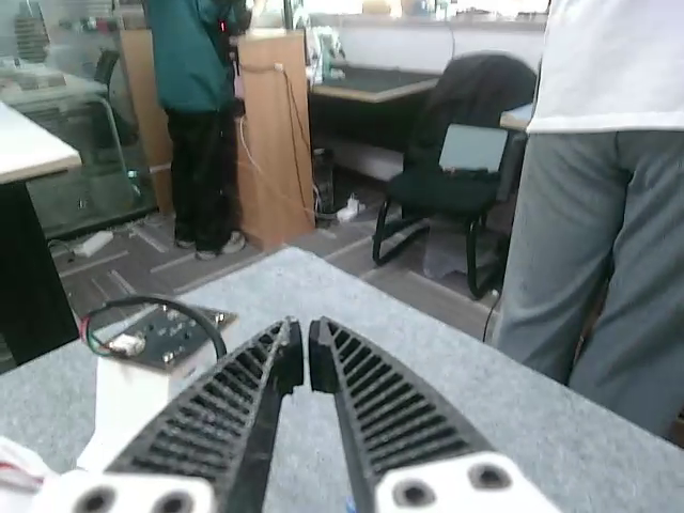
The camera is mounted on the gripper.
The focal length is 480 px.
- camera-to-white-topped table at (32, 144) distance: 3.7 feet
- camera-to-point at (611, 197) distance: 2.3 feet
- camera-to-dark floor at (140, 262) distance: 6.4 feet
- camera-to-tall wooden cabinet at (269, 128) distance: 5.9 feet
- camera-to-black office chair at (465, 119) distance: 5.4 feet
